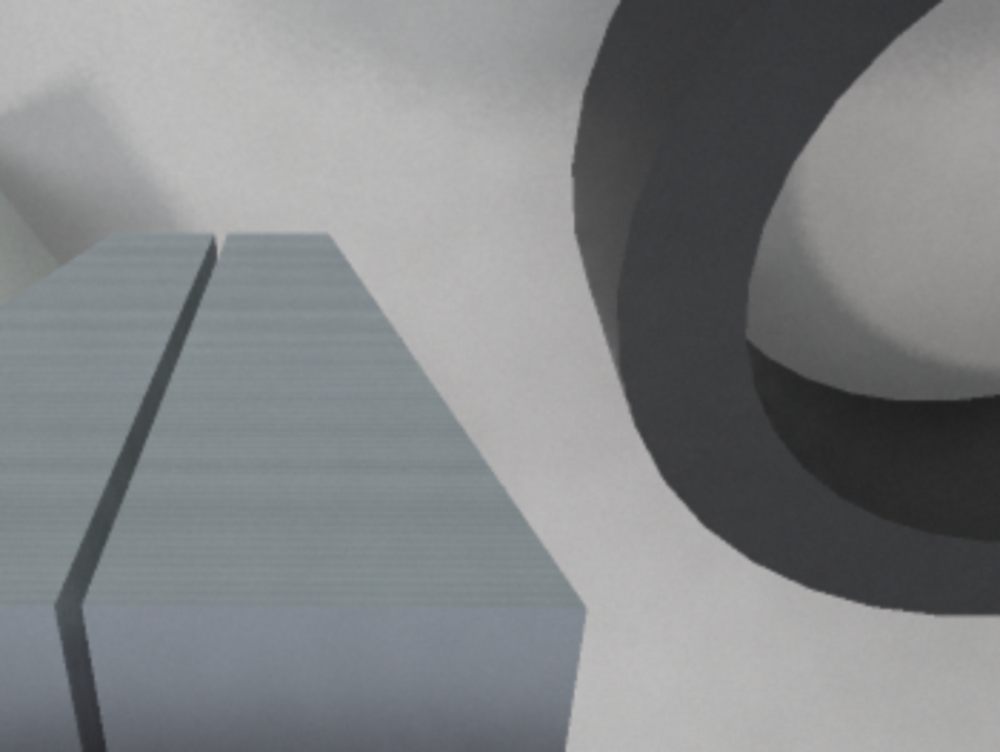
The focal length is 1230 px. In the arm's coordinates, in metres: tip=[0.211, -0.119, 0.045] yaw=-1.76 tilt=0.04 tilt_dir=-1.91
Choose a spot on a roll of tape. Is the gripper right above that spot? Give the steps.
Roll of tape: at (752, 78)
Where the gripper would land: (249, 78)
Offset right in the image: about 0.044 m
Offset up in the image: about 0.010 m
Image right, in the arm's axes = (cos(yaw), sin(yaw)) = (cos(-1.76), sin(-1.76)) = (-0.188, -0.982)
Image up, in the arm's axes = (-sin(yaw), cos(yaw)) = (0.982, -0.188)
Move = offset right * image right + offset up * image up = 0.044 * (-0.188, -0.982) + 0.010 * (0.982, -0.188) = (0.002, -0.045) m
Target = tip + move = (0.211, -0.119) + (0.002, -0.045) = (0.213, -0.164) m
Length of the move = sqrt(0.002^2 + (-0.045)^2) = 0.045 m
Lined up (within 0.02 m)? 0.045 >= 0.02, so no
